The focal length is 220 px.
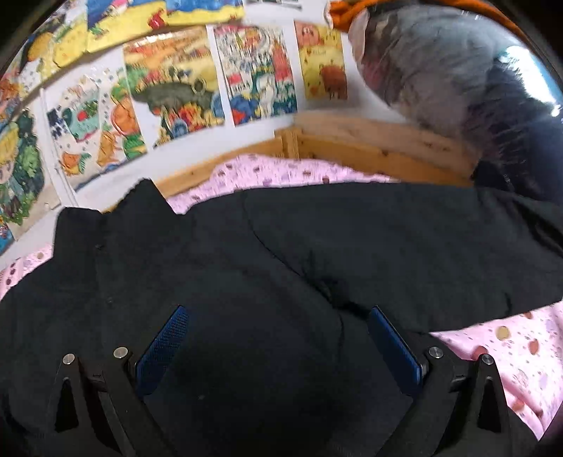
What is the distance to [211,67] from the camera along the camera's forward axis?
1.522 ft

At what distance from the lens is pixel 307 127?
0.62 m

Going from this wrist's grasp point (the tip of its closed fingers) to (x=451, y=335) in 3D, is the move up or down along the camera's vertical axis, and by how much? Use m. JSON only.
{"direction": "down", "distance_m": 0.032}

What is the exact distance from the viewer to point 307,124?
2.030ft

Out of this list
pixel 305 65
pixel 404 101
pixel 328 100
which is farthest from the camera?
pixel 328 100

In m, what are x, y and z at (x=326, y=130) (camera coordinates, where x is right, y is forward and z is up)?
(0.141, 0.564, 0.334)

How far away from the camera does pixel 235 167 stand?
0.42m

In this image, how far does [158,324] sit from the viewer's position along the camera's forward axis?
85 mm

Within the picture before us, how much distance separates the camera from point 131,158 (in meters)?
0.47

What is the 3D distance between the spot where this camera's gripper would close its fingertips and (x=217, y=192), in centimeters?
29.6

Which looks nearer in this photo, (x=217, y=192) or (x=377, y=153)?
(x=217, y=192)

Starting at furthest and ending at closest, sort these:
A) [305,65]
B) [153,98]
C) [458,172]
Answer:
[305,65] → [153,98] → [458,172]

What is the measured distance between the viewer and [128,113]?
40.5 cm

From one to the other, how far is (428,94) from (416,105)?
7.1cm

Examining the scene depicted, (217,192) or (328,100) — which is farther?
(328,100)

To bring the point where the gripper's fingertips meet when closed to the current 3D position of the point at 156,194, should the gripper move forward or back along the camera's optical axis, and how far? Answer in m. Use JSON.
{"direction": "forward", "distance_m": 0.155}

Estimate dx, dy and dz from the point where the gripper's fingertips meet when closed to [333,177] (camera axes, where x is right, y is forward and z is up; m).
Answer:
(0.085, 0.187, 0.137)

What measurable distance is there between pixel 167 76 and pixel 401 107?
24.46 inches

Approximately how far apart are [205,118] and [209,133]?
0.05 meters

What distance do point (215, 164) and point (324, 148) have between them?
32.1cm

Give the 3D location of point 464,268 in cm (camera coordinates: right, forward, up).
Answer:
(16.6, 14.0, -2.1)

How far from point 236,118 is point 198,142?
0.471ft

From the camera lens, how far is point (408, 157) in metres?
0.38

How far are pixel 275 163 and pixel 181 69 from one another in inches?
17.35

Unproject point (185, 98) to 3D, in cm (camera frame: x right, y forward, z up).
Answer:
(-26.5, 47.9, 41.7)

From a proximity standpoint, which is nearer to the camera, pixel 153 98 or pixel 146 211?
pixel 146 211

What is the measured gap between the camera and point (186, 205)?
353 millimetres
